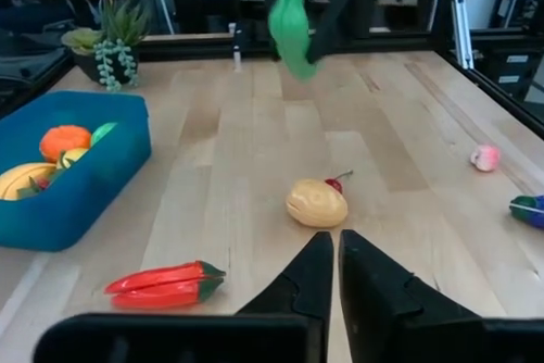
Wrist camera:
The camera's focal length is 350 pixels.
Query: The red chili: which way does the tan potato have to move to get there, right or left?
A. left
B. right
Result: A. left
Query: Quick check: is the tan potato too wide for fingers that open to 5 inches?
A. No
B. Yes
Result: A. No
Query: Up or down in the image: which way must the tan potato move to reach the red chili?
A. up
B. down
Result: B. down
